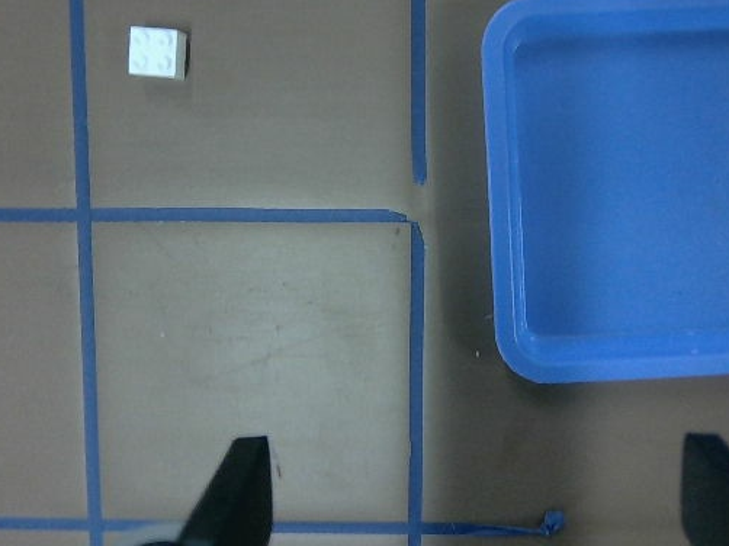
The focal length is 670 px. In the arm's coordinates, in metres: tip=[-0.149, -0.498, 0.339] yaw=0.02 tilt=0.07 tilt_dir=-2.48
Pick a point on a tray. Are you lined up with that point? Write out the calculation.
Tray: pixel (500, 212)
Spot straight below the gripper: (469, 209)
Error right in the image: about 0.020 m
Error up in the image: about 0.005 m
Image right, in the arm's axes = (cos(yaw), sin(yaw)) = (cos(0.02), sin(0.02)) = (1.000, 0.020)
Image up, in the arm's axes = (-sin(yaw), cos(yaw)) = (-0.020, 1.000)
Move = error right * image right + error up * image up = 0.020 * (1.000, 0.020) + 0.005 * (-0.020, 1.000) = (0.020, 0.005) m
Goal = tip + move = (-0.149, -0.498) + (0.020, 0.005) = (-0.129, -0.493) m
Distance to move = sqrt(0.020^2 + 0.005^2) = 0.021 m
Lined up (within 0.02 m)? 0.021 >= 0.02, so no
